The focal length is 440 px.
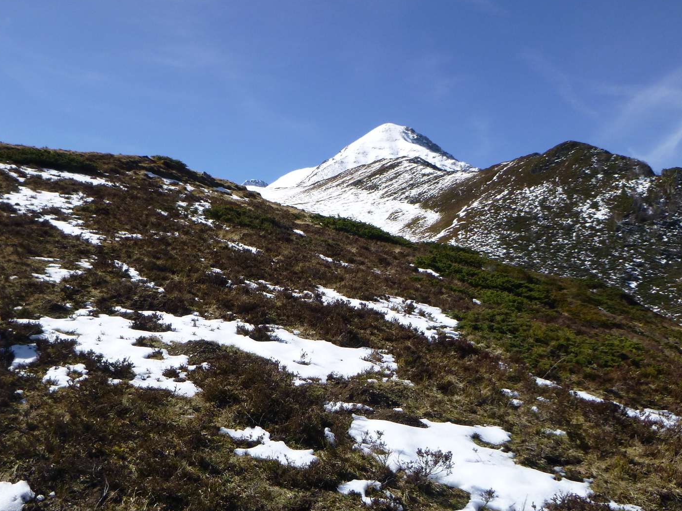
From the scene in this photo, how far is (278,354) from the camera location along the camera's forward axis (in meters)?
10.4

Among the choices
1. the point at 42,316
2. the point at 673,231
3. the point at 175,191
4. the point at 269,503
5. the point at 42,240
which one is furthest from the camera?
the point at 673,231

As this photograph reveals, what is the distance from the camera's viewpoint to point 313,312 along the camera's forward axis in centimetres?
1359

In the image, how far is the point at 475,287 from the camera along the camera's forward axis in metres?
22.3

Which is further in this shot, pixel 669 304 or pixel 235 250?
pixel 669 304

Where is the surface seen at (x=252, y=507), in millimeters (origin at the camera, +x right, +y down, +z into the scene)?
(-1124, 3179, 5402)

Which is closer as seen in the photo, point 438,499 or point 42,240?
point 438,499

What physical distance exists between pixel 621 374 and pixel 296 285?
1037 cm

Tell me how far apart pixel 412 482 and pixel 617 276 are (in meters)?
44.2

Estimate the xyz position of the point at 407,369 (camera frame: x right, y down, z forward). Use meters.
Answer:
(1.62, 2.79, 10.80)

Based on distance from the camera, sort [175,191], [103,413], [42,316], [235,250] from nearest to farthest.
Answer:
[103,413] → [42,316] → [235,250] → [175,191]

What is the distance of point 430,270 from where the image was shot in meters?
24.9

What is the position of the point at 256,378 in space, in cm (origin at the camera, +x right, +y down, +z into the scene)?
(-167, 242, 842)

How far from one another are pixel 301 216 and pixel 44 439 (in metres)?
29.2

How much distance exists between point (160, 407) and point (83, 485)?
2012 mm

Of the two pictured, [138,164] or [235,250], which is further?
[138,164]

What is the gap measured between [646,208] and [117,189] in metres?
55.7

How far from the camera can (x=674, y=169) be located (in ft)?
189

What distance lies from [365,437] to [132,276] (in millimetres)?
10045

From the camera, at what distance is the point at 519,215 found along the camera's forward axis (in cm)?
5847

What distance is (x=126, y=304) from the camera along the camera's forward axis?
38.9 feet

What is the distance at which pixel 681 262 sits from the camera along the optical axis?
44609 millimetres

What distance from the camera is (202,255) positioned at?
17597mm
